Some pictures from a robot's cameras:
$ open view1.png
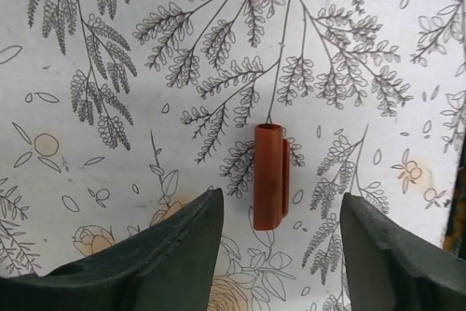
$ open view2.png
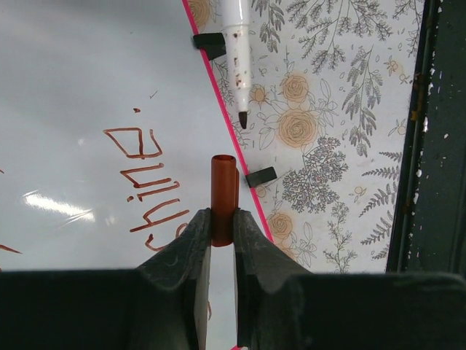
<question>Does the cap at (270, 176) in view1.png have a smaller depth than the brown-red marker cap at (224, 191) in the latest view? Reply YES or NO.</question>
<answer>NO</answer>
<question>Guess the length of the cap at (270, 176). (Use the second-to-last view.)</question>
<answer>roughly 4.4 cm</answer>
